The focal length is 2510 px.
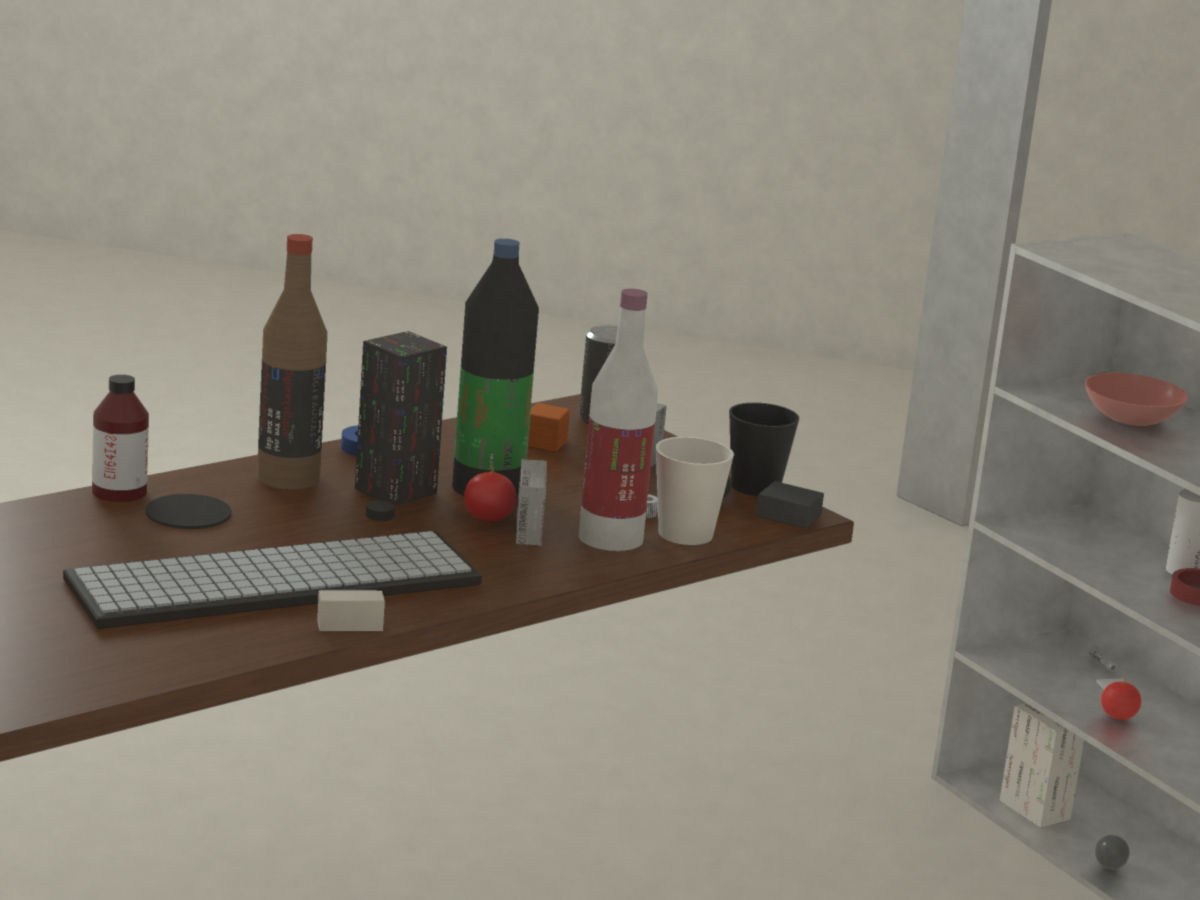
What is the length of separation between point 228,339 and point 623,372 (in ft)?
10.765

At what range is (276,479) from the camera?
2987mm

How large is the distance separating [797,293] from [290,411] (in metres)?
3.398

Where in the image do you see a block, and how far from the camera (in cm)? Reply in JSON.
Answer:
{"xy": [350, 611], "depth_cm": 262.2}

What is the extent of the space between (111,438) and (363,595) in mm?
431

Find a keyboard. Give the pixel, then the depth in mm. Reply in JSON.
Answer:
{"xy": [265, 578], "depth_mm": 2705}

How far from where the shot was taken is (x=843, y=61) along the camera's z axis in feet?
19.729

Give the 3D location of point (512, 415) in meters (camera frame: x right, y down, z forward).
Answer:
(-0.104, -0.041, 2.979)

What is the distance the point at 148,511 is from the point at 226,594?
0.890 feet

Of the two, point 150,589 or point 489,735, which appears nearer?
point 150,589

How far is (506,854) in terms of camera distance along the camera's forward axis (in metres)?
3.809

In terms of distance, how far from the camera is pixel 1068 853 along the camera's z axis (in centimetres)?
394.4

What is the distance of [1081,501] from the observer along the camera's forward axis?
411.4cm

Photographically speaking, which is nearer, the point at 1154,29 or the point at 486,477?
the point at 486,477

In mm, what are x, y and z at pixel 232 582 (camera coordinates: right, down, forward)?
(-394, 142, 2687)

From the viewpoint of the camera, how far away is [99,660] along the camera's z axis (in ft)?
8.252

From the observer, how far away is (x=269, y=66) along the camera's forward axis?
6354 millimetres

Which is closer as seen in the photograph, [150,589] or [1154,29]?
[150,589]

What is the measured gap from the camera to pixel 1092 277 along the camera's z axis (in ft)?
12.168
